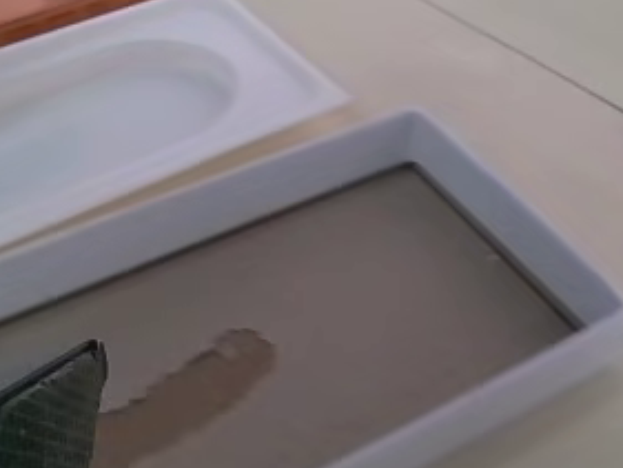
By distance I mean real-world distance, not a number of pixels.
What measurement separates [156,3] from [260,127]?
0.259ft

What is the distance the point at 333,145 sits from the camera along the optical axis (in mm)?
261

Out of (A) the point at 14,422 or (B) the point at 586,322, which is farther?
(B) the point at 586,322

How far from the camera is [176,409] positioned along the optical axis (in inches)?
8.06

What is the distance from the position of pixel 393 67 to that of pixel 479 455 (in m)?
0.166

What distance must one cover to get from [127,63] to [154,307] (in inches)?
4.87

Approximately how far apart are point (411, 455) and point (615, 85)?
0.177 meters

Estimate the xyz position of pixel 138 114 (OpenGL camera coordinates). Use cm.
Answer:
(-5.8, 4.0, -30.2)

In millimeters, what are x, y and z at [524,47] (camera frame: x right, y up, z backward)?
(79, 68, -328)

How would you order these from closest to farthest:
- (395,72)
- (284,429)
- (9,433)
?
(9,433)
(284,429)
(395,72)

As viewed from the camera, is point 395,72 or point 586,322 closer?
point 586,322

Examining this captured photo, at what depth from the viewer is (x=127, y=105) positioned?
30.5 cm

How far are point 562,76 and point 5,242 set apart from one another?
195 millimetres

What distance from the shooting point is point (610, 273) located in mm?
236

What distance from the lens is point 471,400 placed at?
0.636 feet

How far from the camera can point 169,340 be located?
0.221 m

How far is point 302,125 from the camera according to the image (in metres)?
0.291

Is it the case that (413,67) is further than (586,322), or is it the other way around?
(413,67)

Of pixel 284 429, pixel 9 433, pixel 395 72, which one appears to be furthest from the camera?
pixel 395 72

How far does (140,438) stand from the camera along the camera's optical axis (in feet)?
0.648

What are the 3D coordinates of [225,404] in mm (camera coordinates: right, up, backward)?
(-20, -40, -205)

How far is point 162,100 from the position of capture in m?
0.307
